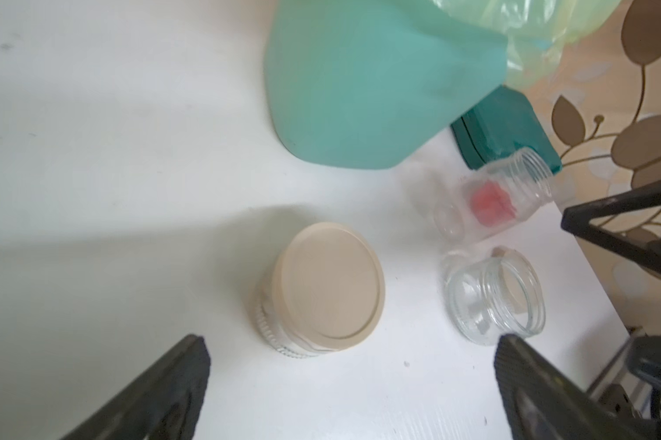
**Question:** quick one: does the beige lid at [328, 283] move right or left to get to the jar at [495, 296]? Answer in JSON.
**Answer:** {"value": "right"}

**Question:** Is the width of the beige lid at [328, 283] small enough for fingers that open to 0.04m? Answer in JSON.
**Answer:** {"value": false}

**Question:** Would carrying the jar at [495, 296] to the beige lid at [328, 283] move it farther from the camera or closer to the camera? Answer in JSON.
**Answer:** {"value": "closer"}

